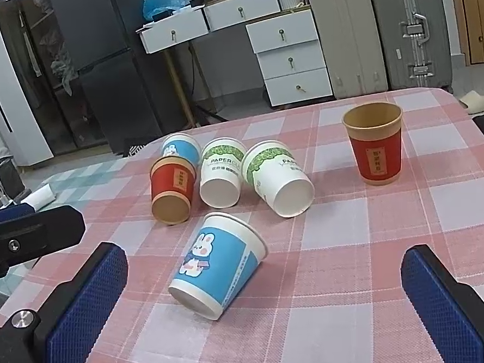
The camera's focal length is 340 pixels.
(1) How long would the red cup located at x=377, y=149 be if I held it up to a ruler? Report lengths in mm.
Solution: 103
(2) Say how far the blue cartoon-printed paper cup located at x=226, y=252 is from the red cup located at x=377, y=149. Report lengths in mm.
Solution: 202
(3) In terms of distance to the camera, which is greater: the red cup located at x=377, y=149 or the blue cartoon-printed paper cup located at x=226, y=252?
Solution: red cup
